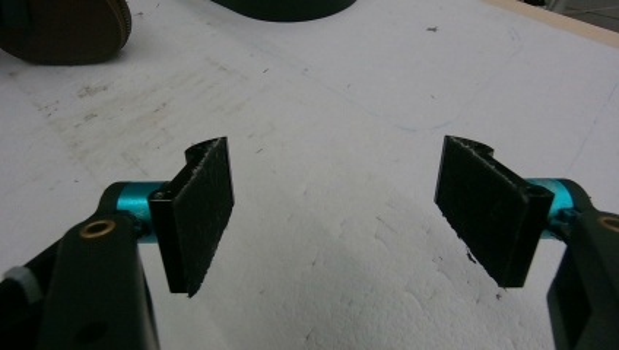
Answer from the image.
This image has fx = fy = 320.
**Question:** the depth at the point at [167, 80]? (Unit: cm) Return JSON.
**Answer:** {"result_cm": 24.2}

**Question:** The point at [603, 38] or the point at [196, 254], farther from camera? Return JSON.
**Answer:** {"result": "point at [603, 38]"}

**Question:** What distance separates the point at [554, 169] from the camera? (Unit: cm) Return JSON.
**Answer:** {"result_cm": 18.9}

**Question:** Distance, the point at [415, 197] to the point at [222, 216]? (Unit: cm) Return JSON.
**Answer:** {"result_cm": 11.6}

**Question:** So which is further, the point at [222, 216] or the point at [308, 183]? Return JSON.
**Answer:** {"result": "point at [308, 183]"}

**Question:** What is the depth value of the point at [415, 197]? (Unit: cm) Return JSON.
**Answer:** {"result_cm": 17.9}

